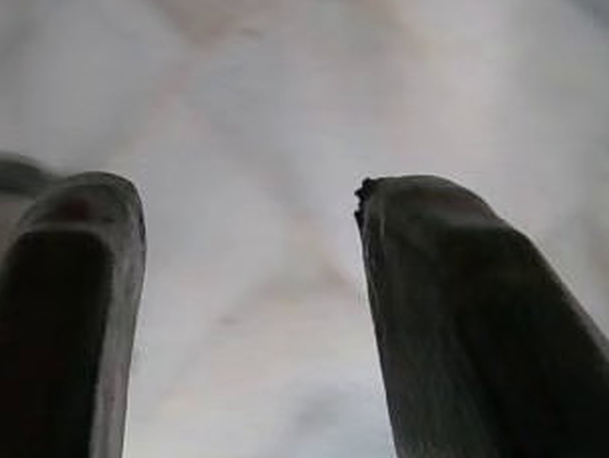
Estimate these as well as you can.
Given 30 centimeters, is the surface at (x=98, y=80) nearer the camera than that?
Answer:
Nope.
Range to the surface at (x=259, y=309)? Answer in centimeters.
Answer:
62.1
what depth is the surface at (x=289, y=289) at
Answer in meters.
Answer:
0.623
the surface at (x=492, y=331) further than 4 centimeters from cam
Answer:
Yep.
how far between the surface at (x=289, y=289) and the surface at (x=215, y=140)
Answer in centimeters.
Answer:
12.7
